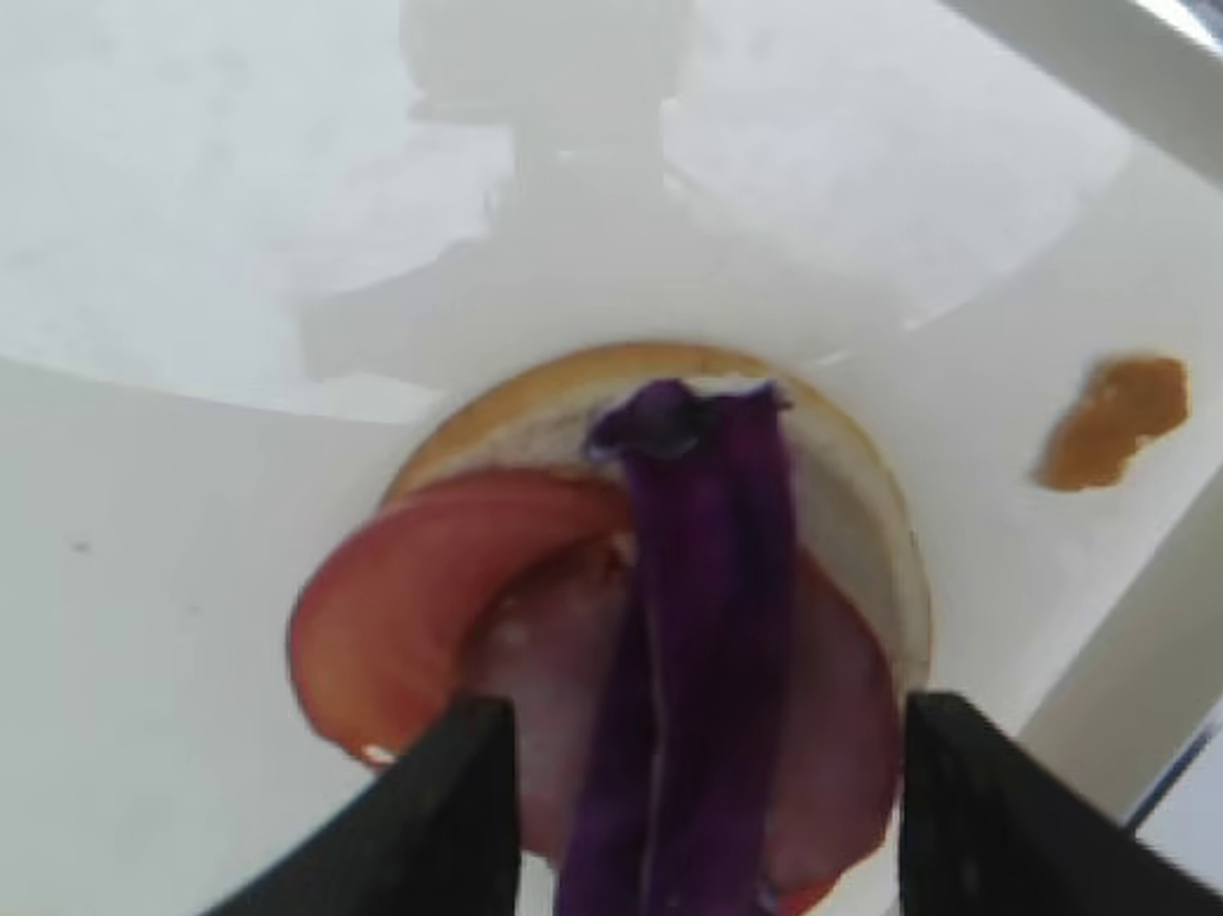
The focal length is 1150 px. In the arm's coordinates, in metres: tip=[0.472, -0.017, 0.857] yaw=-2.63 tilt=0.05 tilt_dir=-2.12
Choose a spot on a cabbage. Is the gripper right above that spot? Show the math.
Cabbage: at (690, 707)
Going straight down, the gripper lands at: (703, 682)
Gap right in the image ≈ -0.002 m
Gap up in the image ≈ -0.003 m
Image right, in the arm's axes = (cos(yaw), sin(yaw)) = (cos(-2.63), sin(-2.63)) = (-0.872, -0.490)
Image up, in the arm's axes = (-sin(yaw), cos(yaw)) = (0.490, -0.872)
Move = gap right × image right + gap up × image up = -0.002 × (-0.872, -0.490) + (-0.003) × (0.490, -0.872) = (0.000, 0.004) m
Goal = tip + move = (0.472, -0.017) + (0.000, 0.004) = (0.472, -0.013) m
Length of the move = √(0.000² + 0.004²) = 0.004 m
Lined up (within 0.02 m)? 0.004 < 0.02, so yes
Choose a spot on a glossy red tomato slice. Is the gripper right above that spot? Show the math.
Glossy red tomato slice: at (407, 626)
Going straight down, the gripper lands at: (703, 682)
Gap right in the image ≈ -0.040 m
Gap up in the image ≈ -0.003 m
Image right, in the arm's axes = (cos(yaw), sin(yaw)) = (cos(-2.63), sin(-2.63)) = (-0.872, -0.490)
Image up, in the arm's axes = (-sin(yaw), cos(yaw)) = (0.490, -0.872)
Move = gap right × image right + gap up × image up = -0.040 × (-0.872, -0.490) + (-0.003) × (0.490, -0.872) = (0.033, 0.022) m
Goal = tip + move = (0.472, -0.017) + (0.033, 0.022) = (0.505, 0.005) m
Length of the move = √(0.033² + 0.022²) = 0.040 m
Lined up (within 0.02 m)? 0.040 ≥ 0.02, so no
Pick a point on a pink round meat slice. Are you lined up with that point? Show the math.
Pink round meat slice: at (834, 735)
Going straight down, the gripper lands at: (703, 682)
Gap right in the image ≈ 0.018 m
Gap up in the image ≈ -0.016 m
Image right, in the arm's axes = (cos(yaw), sin(yaw)) = (cos(-2.63), sin(-2.63)) = (-0.872, -0.490)
Image up, in the arm's axes = (-sin(yaw), cos(yaw)) = (0.490, -0.872)
Move = gap right × image right + gap up × image up = 0.018 × (-0.872, -0.490) + (-0.016) × (0.490, -0.872) = (-0.024, 0.005) m
Goal = tip + move = (0.472, -0.017) + (-0.024, 0.005) = (0.448, -0.012) m
Length of the move = √((-0.024)² + 0.005²) = 0.025 m
Lined up (within 0.02 m)? 0.025 ≥ 0.02, so no
